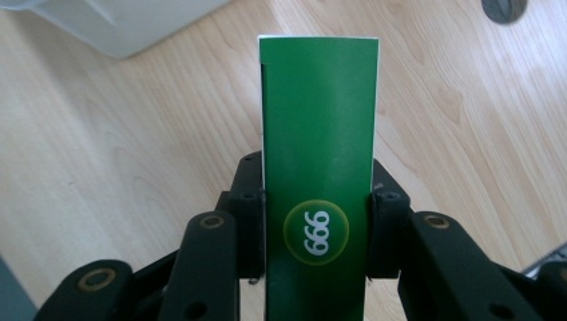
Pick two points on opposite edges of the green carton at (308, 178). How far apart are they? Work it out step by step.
True size ≈ 2.9 cm
Opposite edges: (264, 178), (371, 178)
Apparent size = 371 − 264 = 107 px
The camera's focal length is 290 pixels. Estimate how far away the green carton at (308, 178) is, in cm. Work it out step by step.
Distance = focal length × true size ÷ apparent size = 290 × 2.9 ÷ 107 = 7.9 cm
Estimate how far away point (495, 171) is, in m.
0.288
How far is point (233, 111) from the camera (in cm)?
25.7
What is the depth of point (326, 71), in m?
0.074
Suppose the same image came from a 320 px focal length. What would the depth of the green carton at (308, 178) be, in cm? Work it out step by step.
Distance = focal length × true size ÷ apparent size = 320 × 2.9 ÷ 107 = 8.7 cm
